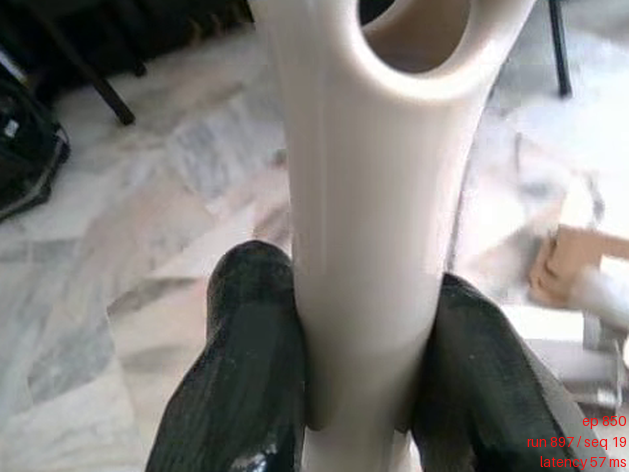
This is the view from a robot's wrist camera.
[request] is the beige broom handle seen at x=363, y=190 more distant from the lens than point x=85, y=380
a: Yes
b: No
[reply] b: No
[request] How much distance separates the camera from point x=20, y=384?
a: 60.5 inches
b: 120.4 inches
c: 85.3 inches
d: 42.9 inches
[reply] d: 42.9 inches
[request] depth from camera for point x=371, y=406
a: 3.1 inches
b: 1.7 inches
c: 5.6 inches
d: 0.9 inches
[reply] a: 3.1 inches
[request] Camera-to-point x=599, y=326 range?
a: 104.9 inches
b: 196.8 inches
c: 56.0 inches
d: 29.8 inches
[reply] d: 29.8 inches
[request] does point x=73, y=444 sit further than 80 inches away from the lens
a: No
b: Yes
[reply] a: No
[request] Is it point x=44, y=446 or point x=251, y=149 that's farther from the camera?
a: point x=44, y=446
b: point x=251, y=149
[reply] b: point x=251, y=149
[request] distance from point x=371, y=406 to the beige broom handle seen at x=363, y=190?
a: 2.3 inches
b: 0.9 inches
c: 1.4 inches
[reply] c: 1.4 inches
